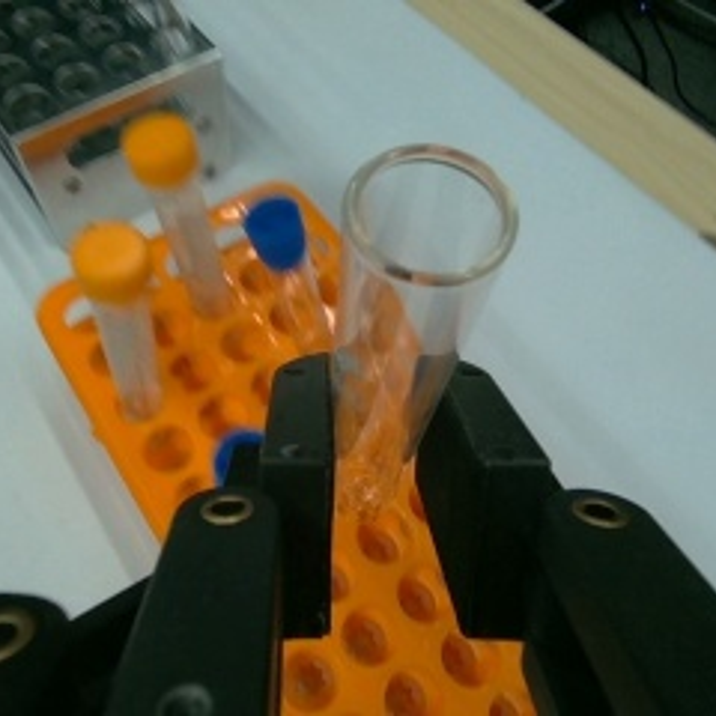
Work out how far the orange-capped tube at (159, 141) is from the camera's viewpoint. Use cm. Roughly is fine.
19 cm.
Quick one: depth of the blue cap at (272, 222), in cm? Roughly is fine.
Its depth is about 18 cm.
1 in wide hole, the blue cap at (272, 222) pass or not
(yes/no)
Yes.
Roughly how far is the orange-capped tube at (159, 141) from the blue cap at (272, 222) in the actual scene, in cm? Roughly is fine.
~4 cm
